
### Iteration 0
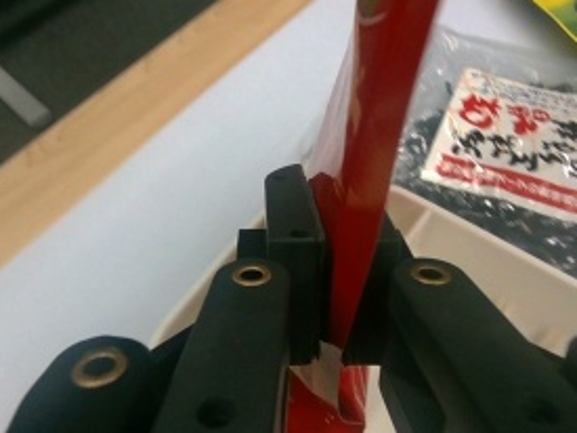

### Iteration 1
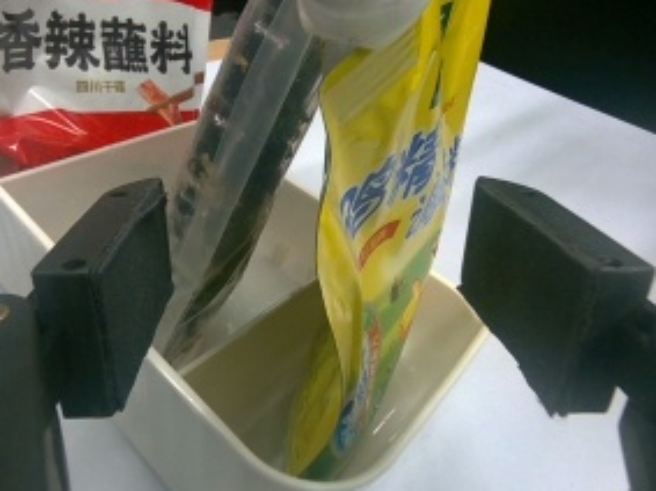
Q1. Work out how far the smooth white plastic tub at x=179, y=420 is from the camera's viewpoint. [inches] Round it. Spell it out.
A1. Five inches

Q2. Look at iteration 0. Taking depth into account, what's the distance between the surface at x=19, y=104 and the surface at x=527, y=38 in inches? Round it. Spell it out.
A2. Fifty-four inches

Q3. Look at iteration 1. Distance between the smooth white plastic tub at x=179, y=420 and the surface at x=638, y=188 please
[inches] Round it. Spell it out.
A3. Nineteen inches

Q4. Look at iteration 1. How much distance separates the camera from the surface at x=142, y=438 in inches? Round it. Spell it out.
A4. Seven inches

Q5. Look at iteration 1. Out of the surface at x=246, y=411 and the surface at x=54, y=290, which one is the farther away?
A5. The surface at x=246, y=411

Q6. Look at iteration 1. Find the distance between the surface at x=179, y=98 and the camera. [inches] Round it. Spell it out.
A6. Eleven inches

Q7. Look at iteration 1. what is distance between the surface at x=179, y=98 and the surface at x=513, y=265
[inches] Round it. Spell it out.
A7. Nine inches

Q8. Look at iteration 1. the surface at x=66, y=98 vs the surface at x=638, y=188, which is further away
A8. The surface at x=638, y=188

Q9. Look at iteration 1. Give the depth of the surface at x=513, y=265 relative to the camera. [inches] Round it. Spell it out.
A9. Four inches

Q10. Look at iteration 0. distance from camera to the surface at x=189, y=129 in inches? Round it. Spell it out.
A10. Thirteen inches

